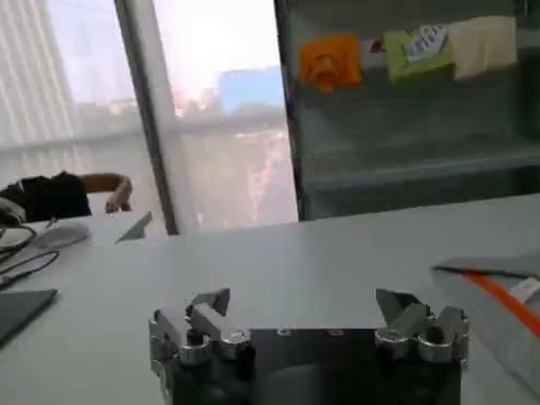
Operator: How much distance separates the camera from the surface at [272, 117]? Roughly is fine.
Robot: 1.7 metres from the camera.
Operator: Give the depth of the surface at [362, 106] relative to the camera. Roughly is fine.
Robot: The camera is 1.5 metres from the surface at [362, 106].
Operator: Which would the camera see as farther away: the surface at [100, 208] or the surface at [432, 23]?
Robot: The surface at [100, 208] is the farther one.
Operator: If you stretched a string from the surface at [432, 23] straight to the surface at [379, 30], how long would it be? Roughly is fine.
Robot: I'd say 0.2 metres.
Operator: The surface at [388, 129]: less than 3 metres from camera? True or false?
Robot: True
